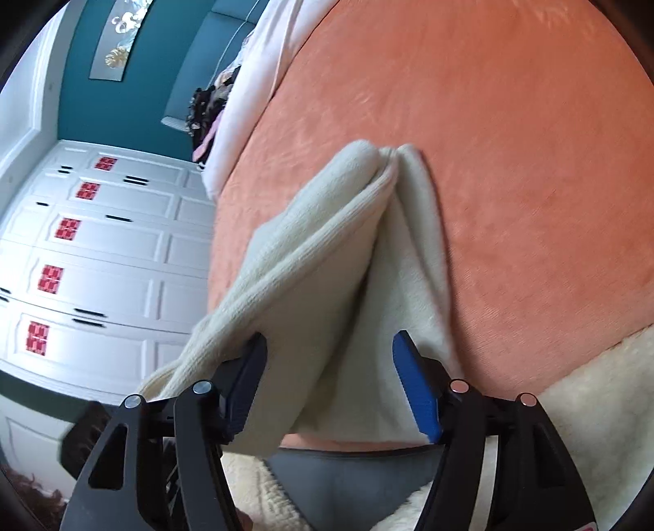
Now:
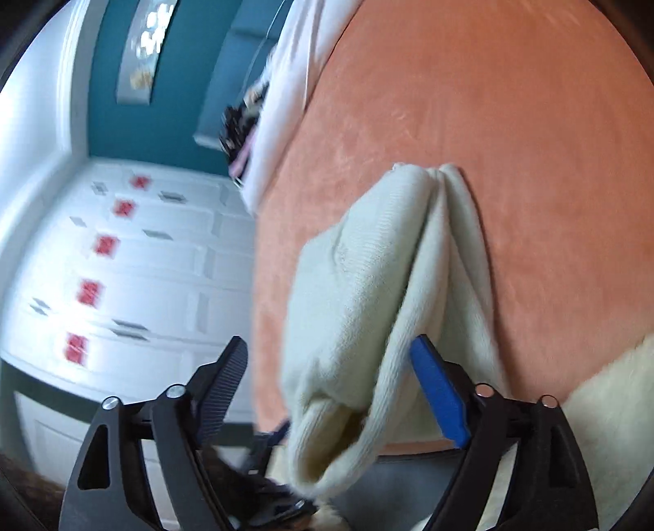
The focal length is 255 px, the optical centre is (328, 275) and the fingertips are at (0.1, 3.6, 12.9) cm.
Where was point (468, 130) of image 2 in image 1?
[433, 115]
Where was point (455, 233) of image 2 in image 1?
[409, 217]
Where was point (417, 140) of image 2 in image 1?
[379, 123]
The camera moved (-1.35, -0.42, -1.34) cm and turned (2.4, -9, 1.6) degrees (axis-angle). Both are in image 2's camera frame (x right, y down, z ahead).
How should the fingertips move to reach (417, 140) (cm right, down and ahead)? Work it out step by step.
In image 1: (379, 123)
Lens distortion: too large to triangulate
Estimated depth ≈ 24.8 cm
Right of the camera ≈ 10.2 cm
Down from the camera ≈ -15.4 cm
From the fingertips = (right, down, depth) - fingertips = (10.2, -15.4, 24.8) - (0.1, 3.6, 12.9) = (10.1, -19.0, 11.9) cm
Between the fingers? no
